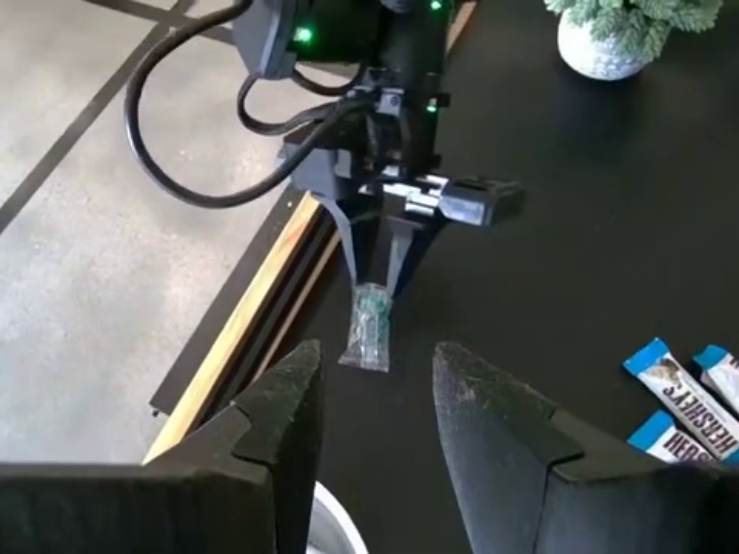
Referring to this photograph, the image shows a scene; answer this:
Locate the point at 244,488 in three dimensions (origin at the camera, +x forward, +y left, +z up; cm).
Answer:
(4.5, 1.2, -1.9)

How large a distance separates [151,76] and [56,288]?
862mm

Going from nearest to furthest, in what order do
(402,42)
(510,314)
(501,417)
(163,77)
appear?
1. (501,417)
2. (402,42)
3. (510,314)
4. (163,77)

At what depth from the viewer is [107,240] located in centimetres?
147.4

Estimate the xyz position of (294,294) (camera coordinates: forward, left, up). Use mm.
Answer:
(415, 63, -15)

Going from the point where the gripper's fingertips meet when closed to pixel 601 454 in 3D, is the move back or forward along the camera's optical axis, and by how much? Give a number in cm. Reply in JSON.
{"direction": "back", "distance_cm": 4.7}

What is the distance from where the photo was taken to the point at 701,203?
1.430 feet

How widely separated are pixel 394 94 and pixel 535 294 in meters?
0.202

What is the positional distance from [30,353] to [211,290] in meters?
0.536

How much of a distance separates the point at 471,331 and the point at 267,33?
0.848ft

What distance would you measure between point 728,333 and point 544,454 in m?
0.409

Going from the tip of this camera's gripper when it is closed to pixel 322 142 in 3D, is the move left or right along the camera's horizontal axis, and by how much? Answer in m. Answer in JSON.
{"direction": "left", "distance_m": 0.031}

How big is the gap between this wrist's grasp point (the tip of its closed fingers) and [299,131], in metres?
0.248

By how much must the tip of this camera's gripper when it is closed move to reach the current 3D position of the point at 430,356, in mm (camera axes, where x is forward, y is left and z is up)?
(283, -44, -42)

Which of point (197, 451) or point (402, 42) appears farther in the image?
point (402, 42)

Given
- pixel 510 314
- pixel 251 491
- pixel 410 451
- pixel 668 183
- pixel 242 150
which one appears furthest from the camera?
pixel 242 150

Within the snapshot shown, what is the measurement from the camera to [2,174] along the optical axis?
1.620 m

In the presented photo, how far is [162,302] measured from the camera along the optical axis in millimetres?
1372

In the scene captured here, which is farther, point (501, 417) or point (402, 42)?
point (402, 42)

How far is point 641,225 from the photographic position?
431 millimetres

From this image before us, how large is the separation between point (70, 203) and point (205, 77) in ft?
2.111

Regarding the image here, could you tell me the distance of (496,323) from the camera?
0.401m

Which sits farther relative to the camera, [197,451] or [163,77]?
[163,77]

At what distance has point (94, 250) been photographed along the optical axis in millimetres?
1462

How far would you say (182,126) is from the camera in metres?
1.656

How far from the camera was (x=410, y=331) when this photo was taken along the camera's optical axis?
402mm

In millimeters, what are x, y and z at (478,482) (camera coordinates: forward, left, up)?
(82, -18, -34)
